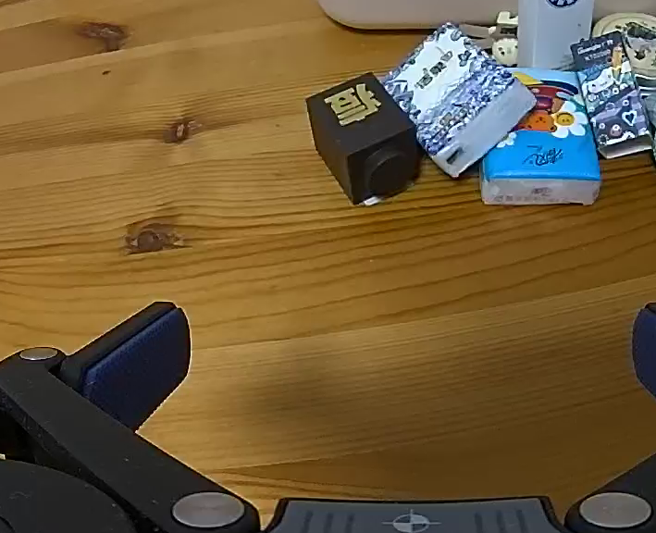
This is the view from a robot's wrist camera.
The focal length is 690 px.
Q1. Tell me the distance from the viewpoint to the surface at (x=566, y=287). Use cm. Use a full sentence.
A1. From where the picture was taken, the surface at (x=566, y=287) is about 25.8 cm away.

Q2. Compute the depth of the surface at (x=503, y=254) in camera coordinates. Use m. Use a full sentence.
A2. Looking through the camera, the surface at (x=503, y=254) is about 0.271 m away.

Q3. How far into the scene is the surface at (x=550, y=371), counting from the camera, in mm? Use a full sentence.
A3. The estimated depth of the surface at (x=550, y=371) from the camera is 241 mm.

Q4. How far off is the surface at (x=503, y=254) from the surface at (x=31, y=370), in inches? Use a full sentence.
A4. The distance separating the surface at (x=31, y=370) and the surface at (x=503, y=254) is roughly 8.3 in.

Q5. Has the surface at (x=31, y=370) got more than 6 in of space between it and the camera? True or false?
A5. false

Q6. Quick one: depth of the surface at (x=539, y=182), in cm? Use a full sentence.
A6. The camera sees the surface at (x=539, y=182) at a depth of 26.7 cm.

